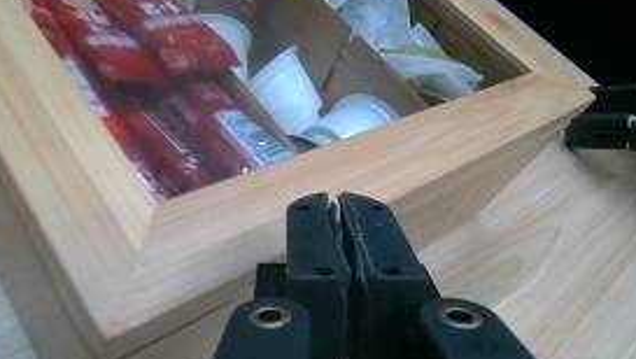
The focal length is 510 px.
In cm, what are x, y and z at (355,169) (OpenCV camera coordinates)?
(1.0, -0.3, 14.2)

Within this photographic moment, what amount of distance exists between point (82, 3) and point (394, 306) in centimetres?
14.9

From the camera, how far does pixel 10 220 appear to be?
0.348ft

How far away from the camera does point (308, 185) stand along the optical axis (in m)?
0.121

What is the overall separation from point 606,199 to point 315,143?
0.261m

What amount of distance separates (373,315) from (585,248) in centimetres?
28.4

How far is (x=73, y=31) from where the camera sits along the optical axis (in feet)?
0.494

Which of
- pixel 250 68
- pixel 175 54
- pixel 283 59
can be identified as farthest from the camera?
pixel 250 68

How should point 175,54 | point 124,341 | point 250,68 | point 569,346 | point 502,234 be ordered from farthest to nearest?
1. point 502,234
2. point 569,346
3. point 250,68
4. point 175,54
5. point 124,341

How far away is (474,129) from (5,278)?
0.546 feet

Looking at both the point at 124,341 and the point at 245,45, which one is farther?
the point at 245,45

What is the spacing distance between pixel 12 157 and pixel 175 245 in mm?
39

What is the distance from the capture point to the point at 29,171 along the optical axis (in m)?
0.101

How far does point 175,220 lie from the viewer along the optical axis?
108 millimetres

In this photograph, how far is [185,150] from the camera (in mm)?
155

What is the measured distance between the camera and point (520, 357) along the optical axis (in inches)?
2.44

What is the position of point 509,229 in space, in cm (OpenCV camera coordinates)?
(10.9, 2.9, 29.6)

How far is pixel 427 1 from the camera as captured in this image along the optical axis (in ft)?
0.826

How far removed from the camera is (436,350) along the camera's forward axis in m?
0.064

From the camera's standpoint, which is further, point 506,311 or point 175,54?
point 506,311

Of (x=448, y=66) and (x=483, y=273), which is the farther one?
(x=483, y=273)

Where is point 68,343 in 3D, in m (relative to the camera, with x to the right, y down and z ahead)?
(-0.053, 0.035, 0.102)

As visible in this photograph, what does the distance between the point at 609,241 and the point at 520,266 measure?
8.9 centimetres
